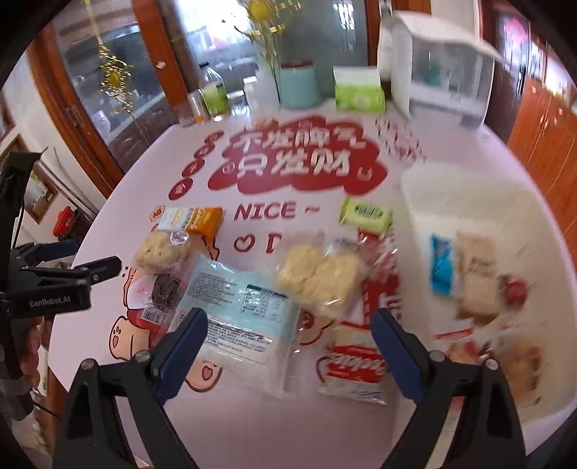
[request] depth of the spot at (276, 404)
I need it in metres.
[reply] 0.176 metres
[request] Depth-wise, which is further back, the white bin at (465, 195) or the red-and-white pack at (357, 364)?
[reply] the white bin
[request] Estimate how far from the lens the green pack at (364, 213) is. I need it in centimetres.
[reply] 26.5 centimetres
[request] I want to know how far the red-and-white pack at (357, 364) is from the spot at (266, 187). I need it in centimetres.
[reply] 28.2 centimetres
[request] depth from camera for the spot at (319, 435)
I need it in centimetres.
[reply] 15.2 centimetres
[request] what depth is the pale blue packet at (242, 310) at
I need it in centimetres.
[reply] 20.7 centimetres
